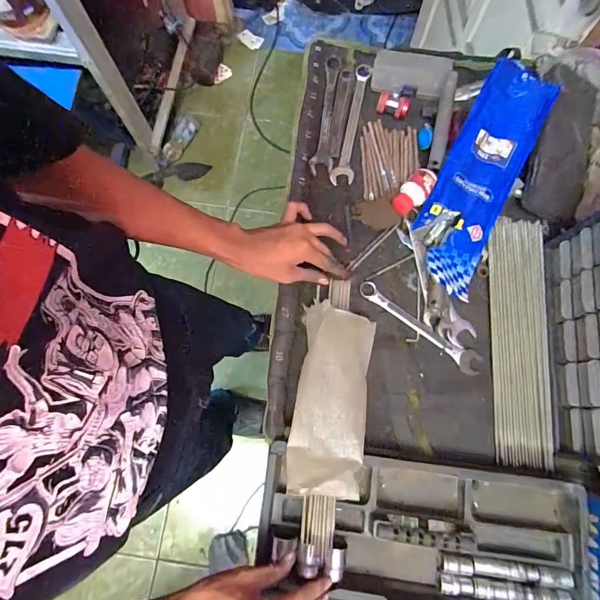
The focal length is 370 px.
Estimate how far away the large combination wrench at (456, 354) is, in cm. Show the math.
Edges: (362, 282), (480, 370)
Physical size across the line of sight ≈ 21.1 cm
Size in pixels = √((480 − 362)² + (370 − 282)²) = 147 px
Distance from the camera = focal length × physical size / size in pixels = 370 × 21.1 / 147 = 53.1 cm
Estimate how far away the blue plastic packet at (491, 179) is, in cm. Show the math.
Edges: (527, 68), (434, 277)
Physical size across the line of sight ≈ 32.9 cm
Size in pixels = √((527 − 434)² + (277 − 68)²) = 229 px
Distance from the camera = focal length × physical size / size in pixels = 370 × 32.9 / 229 = 53.2 cm
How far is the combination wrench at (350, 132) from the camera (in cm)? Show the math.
Edges: (366, 64), (337, 185)
Physical size across the line of sight ≈ 20.3 cm
Size in pixels = √((366 − 337)² + (185 − 64)²) = 124 px
Distance from the camera = focal length × physical size / size in pixels = 370 × 20.3 / 124 = 60.6 cm
